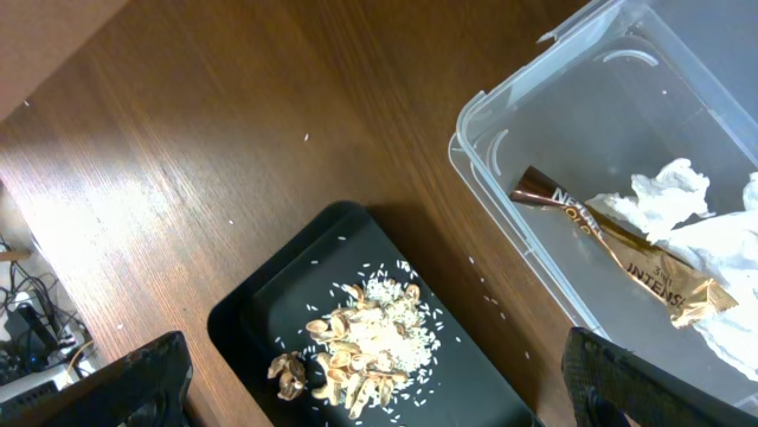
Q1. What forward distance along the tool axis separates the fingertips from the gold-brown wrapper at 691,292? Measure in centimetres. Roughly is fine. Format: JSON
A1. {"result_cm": 15}

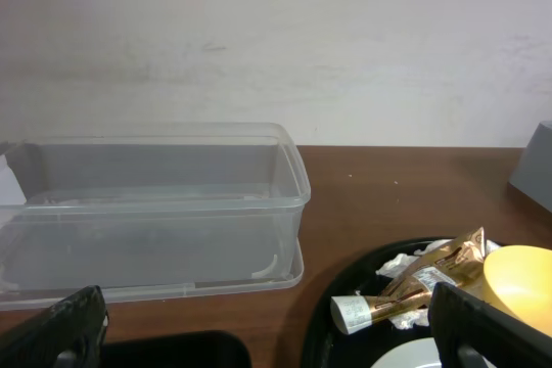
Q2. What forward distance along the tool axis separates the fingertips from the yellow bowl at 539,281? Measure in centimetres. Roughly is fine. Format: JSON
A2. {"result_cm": 17}

